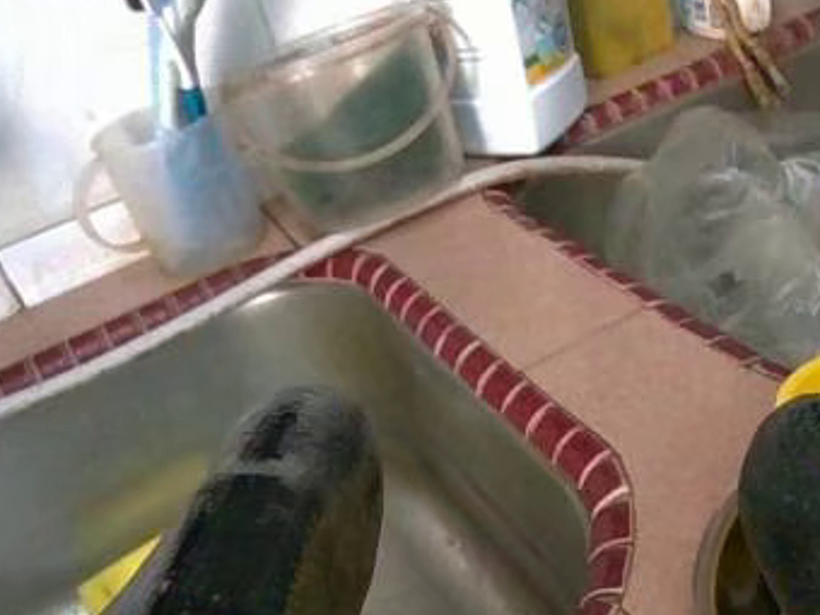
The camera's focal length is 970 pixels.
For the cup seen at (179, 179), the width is 103 millimetres.
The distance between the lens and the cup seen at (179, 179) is 503 millimetres.
